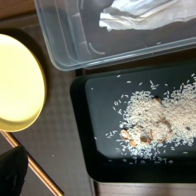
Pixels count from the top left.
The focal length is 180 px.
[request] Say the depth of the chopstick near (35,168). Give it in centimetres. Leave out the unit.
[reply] 39.1
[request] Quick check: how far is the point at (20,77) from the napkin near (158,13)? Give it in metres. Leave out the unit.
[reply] 0.269
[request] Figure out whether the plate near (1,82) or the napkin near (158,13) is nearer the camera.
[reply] napkin
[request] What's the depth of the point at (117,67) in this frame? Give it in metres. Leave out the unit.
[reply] 0.292
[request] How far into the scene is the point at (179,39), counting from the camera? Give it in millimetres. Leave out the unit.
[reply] 253
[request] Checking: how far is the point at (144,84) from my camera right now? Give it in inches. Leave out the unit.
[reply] 11.2
